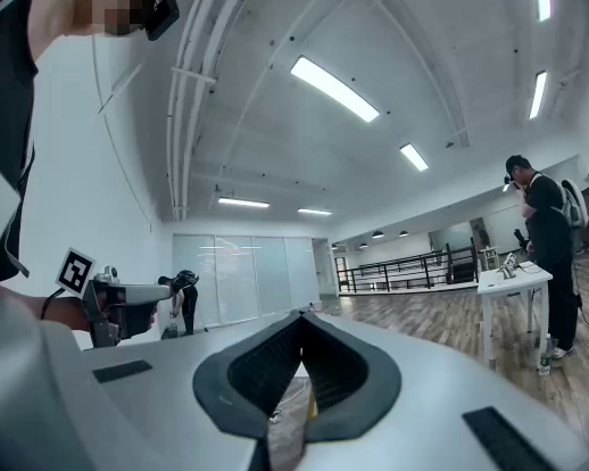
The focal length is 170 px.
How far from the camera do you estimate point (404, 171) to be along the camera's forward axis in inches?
174.71

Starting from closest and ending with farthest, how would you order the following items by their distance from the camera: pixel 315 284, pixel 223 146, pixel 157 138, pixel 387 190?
pixel 157 138, pixel 223 146, pixel 387 190, pixel 315 284

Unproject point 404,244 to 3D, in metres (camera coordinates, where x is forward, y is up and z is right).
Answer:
(5.560, -0.322, 3.941)

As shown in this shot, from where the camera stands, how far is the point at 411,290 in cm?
439.2

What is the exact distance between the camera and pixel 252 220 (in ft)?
17.577

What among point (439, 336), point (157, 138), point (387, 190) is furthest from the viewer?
point (387, 190)

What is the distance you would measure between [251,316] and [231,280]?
3.872ft

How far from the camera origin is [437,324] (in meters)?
1.970

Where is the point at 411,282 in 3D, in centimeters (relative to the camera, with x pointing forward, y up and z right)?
(484.0, -154.9, 375.7)

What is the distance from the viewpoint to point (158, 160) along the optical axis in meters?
2.804

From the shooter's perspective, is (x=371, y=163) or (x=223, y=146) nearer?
(x=223, y=146)

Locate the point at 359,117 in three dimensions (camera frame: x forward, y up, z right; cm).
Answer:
(277.1, 224.6, 123.3)

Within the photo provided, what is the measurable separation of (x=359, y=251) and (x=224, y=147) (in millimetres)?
5993

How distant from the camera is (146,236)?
2.409 metres

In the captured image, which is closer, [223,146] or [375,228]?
[223,146]

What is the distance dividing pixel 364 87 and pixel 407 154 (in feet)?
4.464

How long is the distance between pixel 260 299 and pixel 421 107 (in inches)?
236.91

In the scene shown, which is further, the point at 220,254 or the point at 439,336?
the point at 220,254

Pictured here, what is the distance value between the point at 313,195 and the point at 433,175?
3.700m

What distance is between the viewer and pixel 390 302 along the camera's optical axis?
401.5 cm

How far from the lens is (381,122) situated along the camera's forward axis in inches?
111.98

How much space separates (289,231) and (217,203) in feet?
8.331

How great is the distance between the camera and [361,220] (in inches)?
228.80
